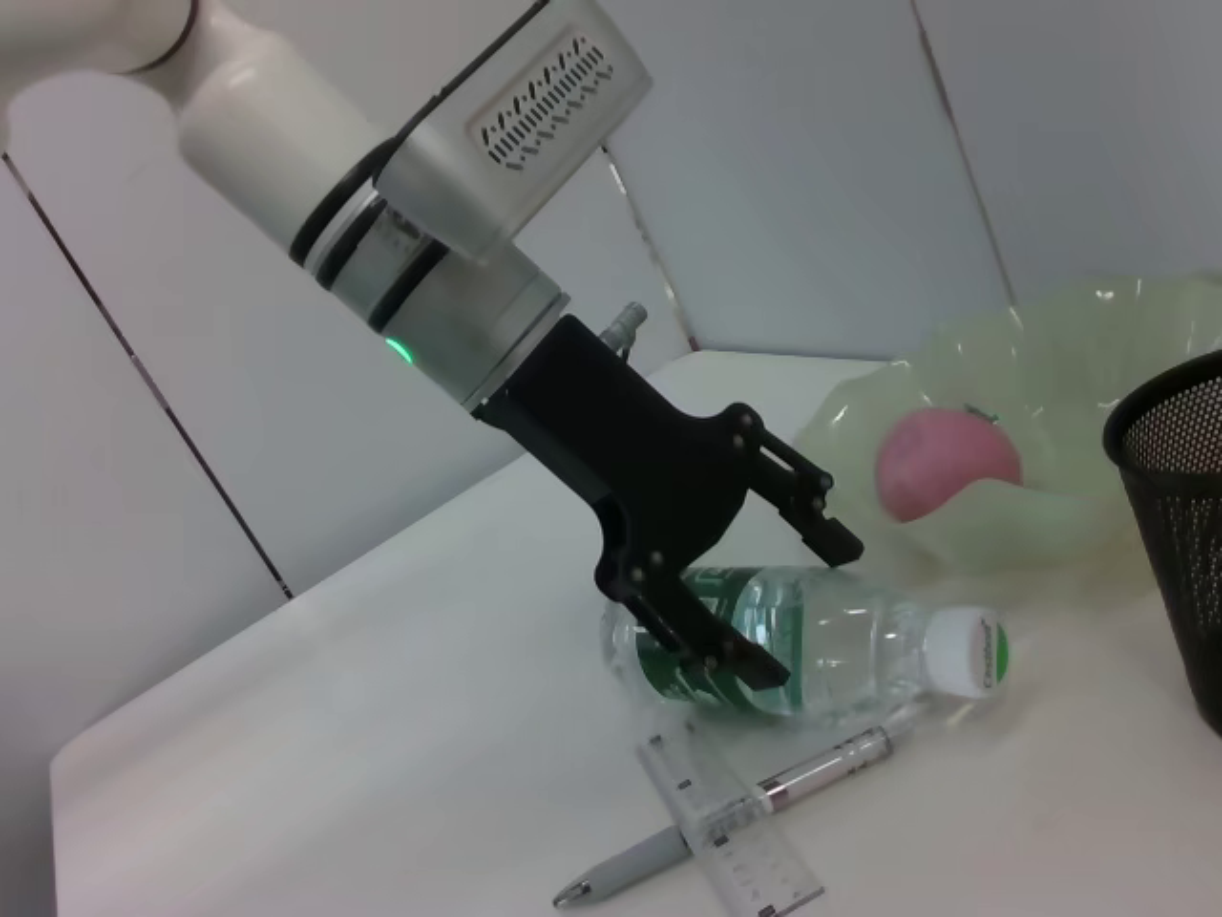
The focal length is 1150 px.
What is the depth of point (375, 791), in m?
0.577
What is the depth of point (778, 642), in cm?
44.6
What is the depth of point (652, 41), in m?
0.831
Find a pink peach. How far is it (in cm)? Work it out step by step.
Pixel: (946, 461)
Opposite edges: (874, 479), (1004, 434)
Span in the image = √((1004 - 874)² + (479 - 434)²) = 138 px
Physical span ≈ 6.1 cm
Depth = focal length × physical span / span in the image = 1150 × 6.1 / 138 = 50.8 cm
